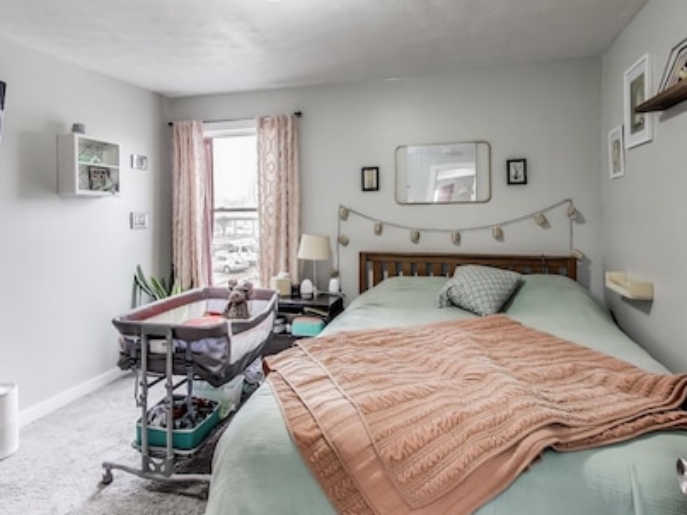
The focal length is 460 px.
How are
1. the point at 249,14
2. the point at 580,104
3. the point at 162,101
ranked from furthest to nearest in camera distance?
the point at 162,101, the point at 580,104, the point at 249,14

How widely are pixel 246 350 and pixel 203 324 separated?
0.34 m

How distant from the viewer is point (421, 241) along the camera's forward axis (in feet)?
12.5

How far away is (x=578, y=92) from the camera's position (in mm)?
3476

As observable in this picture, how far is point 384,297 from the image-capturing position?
128 inches

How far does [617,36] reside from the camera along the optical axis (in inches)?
119

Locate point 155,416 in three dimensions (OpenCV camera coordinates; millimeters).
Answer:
(-1032, 867, 2477)

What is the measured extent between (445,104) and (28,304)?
3.33 metres

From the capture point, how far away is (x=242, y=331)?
2311mm

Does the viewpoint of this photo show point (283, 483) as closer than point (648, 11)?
Yes

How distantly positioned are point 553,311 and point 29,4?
331 cm

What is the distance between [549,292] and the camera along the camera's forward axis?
305cm

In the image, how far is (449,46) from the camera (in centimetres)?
311

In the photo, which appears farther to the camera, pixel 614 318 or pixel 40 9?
pixel 614 318

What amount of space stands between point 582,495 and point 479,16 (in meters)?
2.42

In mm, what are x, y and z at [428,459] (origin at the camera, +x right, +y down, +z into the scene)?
(223, 544, 1288)

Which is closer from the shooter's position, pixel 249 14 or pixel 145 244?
pixel 249 14

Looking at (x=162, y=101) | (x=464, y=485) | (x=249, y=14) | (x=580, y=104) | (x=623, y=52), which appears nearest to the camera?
(x=464, y=485)

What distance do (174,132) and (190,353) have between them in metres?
2.68

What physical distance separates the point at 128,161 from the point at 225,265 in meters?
1.27

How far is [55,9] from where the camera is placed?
7.59ft

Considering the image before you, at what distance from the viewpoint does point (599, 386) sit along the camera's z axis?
1.68 meters

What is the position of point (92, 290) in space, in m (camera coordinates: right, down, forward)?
(-1.95, 0.26, 3.44)
